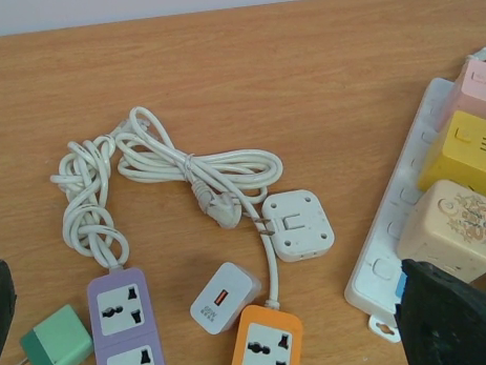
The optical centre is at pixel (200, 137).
Identify the white charger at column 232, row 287 and give its position relative to the camera as x, y, z in m, using the axes x forward, y left, z up.
(0.309, -0.024, -0.113)
